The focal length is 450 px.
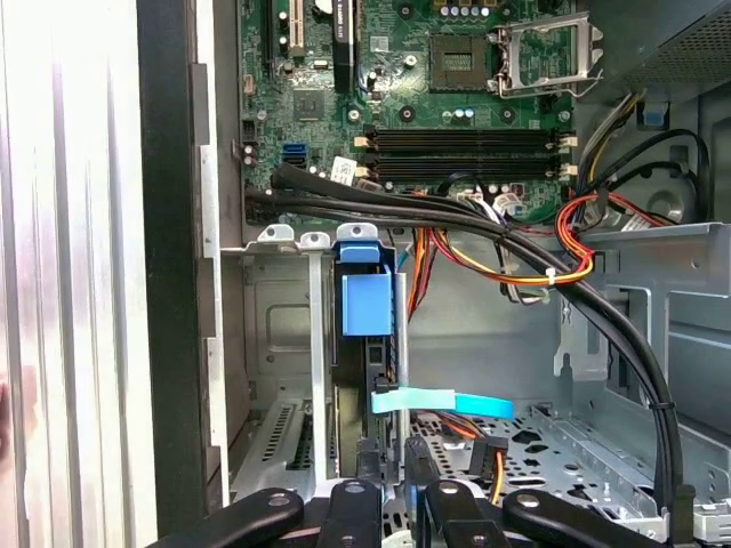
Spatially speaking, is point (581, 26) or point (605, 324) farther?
point (581, 26)

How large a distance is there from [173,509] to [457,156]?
0.276 m

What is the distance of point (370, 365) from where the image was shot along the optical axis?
199 millimetres

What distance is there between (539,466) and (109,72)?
40.3 cm

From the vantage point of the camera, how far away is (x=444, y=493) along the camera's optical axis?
0.109 meters

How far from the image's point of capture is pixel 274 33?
0.319m

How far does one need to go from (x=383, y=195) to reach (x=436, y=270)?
112 millimetres

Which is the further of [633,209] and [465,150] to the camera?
[465,150]

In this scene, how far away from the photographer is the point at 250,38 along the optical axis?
0.322 meters

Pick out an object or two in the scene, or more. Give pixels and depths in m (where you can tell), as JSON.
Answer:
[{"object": "disk", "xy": [368, 299], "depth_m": 0.193}, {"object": "light-blue flat cable", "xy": [440, 402]}]

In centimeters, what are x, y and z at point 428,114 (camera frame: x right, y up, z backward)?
(4.6, 12.0, -33.1)

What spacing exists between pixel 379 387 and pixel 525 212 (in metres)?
0.208

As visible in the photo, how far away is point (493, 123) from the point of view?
333 mm

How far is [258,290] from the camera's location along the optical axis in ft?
1.127

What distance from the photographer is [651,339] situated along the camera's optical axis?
25.5 centimetres

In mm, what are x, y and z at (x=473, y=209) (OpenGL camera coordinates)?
(67, 43, -279)

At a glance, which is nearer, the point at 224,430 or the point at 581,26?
the point at 224,430

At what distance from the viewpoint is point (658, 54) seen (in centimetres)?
26.4
